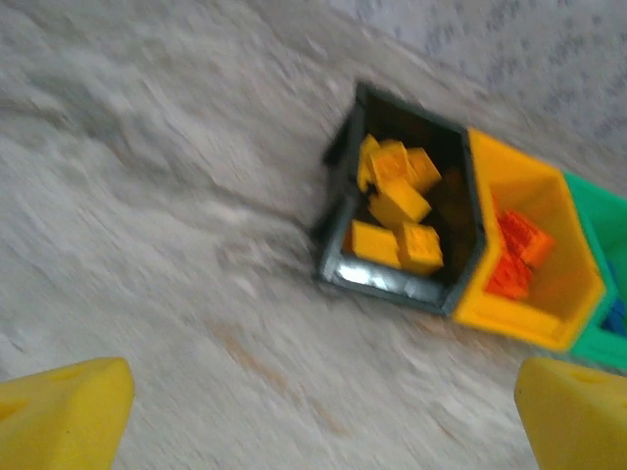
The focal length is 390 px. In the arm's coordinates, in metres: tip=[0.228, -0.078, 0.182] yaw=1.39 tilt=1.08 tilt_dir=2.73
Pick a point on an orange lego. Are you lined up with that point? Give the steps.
Orange lego: at (418, 240)
Going straight down, the gripper lands at: (211, 444)
Offset right in the image ≈ 0.140 m
Offset up in the image ≈ 0.152 m
Image right, in the arm's axes = (cos(yaw), sin(yaw)) = (cos(1.39), sin(1.39)) = (0.180, 0.984)
Image up, in the arm's axes = (-sin(yaw), cos(yaw)) = (-0.984, 0.180)
Move = offset right * image right + offset up * image up = 0.140 * (0.180, 0.984) + 0.152 * (-0.984, 0.180) = (-0.124, 0.165) m
Goal = tip + move = (0.228, -0.078) + (-0.124, 0.165) = (0.104, 0.087) m
Length of the move = sqrt((-0.124)^2 + 0.165^2) = 0.206 m
Lined up (within 0.02 m)? 0.206 >= 0.02, so no
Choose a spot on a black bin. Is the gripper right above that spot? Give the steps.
Black bin: at (379, 113)
Going straight down, the gripper lands at: (211, 444)
Offset right in the image ≈ 0.101 m
Offset up in the image ≈ 0.267 m
Image right, in the arm's axes = (cos(yaw), sin(yaw)) = (cos(1.39), sin(1.39)) = (0.180, 0.984)
Image up, in the arm's axes = (-sin(yaw), cos(yaw)) = (-0.984, 0.180)
Move = offset right * image right + offset up * image up = 0.101 * (0.180, 0.984) + 0.267 * (-0.984, 0.180) = (-0.245, 0.147) m
Goal = tip + move = (0.228, -0.078) + (-0.245, 0.147) = (-0.017, 0.069) m
Length of the move = sqrt((-0.245)^2 + 0.147^2) = 0.286 m
Lined up (within 0.02 m)? 0.286 >= 0.02, so no
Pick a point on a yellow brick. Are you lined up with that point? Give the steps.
Yellow brick: at (397, 205)
Going straight down, the gripper lands at: (211, 444)
Offset right in the image ≈ 0.129 m
Offset up in the image ≈ 0.191 m
Image right, in the arm's axes = (cos(yaw), sin(yaw)) = (cos(1.39), sin(1.39)) = (0.180, 0.984)
Image up, in the arm's axes = (-sin(yaw), cos(yaw)) = (-0.984, 0.180)
Move = offset right * image right + offset up * image up = 0.129 * (0.180, 0.984) + 0.191 * (-0.984, 0.180) = (-0.165, 0.161) m
Goal = tip + move = (0.228, -0.078) + (-0.165, 0.161) = (0.063, 0.083) m
Length of the move = sqrt((-0.165)^2 + 0.161^2) = 0.231 m
Lined up (within 0.02 m)? 0.231 >= 0.02, so no
